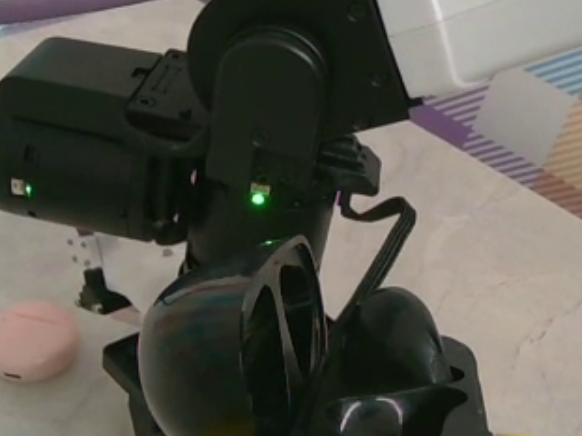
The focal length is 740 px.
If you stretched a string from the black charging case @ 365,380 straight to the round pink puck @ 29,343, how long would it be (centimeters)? 37.3cm.
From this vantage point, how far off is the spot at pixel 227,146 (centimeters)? 23.9cm.
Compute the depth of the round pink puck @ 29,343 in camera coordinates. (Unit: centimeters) 42.1cm.
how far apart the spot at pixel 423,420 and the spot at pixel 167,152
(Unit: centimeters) 20.3cm.
